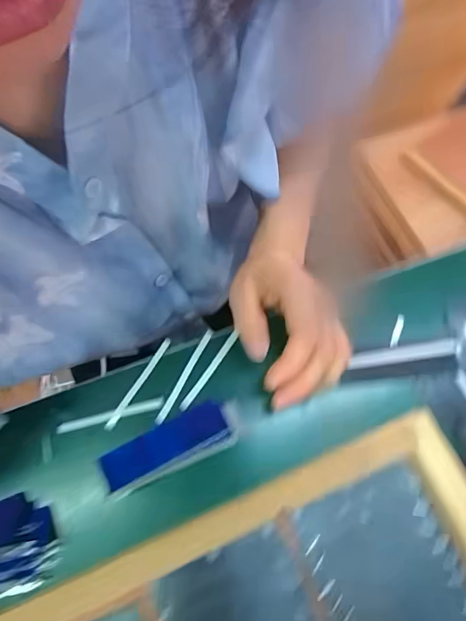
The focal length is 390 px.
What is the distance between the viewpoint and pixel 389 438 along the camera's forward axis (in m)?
0.270

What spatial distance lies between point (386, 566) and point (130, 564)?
0.166 meters

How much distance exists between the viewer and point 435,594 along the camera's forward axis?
0.808 ft

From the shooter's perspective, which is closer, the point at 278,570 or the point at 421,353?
the point at 278,570

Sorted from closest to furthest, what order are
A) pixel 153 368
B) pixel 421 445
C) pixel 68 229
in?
pixel 68 229
pixel 421 445
pixel 153 368

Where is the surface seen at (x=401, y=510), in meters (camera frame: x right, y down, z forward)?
(0.113, 0.133, 0.257)

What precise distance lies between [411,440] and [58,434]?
0.255 metres

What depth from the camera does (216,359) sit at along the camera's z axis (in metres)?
0.312

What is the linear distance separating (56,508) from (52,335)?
12.6cm

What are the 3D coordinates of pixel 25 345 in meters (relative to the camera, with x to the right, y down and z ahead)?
(-0.130, 0.022, 0.242)

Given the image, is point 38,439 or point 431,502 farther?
point 38,439

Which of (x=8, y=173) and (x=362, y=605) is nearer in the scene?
(x=8, y=173)

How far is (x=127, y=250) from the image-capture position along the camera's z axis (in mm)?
299

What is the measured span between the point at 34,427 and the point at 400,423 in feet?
0.881

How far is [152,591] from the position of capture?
0.815 feet

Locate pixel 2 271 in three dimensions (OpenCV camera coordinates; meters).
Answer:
(-0.130, -0.022, 0.217)

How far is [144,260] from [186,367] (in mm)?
92

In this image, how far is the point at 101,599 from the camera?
0.244 metres

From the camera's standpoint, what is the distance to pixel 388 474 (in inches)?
10.37

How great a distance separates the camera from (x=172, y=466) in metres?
0.258

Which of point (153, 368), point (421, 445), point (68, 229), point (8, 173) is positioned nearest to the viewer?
point (8, 173)

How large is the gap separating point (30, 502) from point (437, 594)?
0.281 meters

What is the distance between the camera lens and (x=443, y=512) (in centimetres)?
25.6
